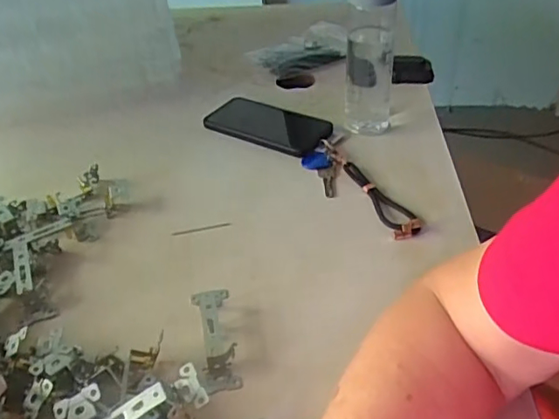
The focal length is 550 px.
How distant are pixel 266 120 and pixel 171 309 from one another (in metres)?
0.316

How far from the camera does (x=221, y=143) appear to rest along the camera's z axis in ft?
2.370

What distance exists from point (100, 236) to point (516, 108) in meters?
2.110

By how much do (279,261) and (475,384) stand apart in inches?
9.08

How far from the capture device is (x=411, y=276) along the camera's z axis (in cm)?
51.4

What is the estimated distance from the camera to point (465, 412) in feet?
1.145

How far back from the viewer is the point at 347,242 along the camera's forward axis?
1.806 ft

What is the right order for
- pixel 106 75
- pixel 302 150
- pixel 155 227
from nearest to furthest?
pixel 155 227 < pixel 302 150 < pixel 106 75

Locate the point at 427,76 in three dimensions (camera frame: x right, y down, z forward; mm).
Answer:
(216, -194, 797)

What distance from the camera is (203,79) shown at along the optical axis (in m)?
0.844

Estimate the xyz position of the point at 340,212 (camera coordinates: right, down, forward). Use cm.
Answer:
(6.5, 0.3, 59.0)

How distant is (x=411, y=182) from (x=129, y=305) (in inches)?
13.40

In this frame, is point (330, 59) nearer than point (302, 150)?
No

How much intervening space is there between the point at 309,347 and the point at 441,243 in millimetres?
181

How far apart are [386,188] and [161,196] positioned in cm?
25.6

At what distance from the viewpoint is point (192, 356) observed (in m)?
0.459

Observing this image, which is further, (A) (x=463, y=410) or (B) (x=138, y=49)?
(B) (x=138, y=49)

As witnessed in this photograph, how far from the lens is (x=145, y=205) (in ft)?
2.013

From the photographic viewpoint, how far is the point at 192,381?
0.380m

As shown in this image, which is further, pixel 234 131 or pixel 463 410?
pixel 234 131

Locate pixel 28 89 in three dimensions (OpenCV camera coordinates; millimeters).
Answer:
(-342, -164, 747)

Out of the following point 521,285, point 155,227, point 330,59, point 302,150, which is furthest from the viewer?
point 330,59

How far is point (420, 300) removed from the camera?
38.2 centimetres
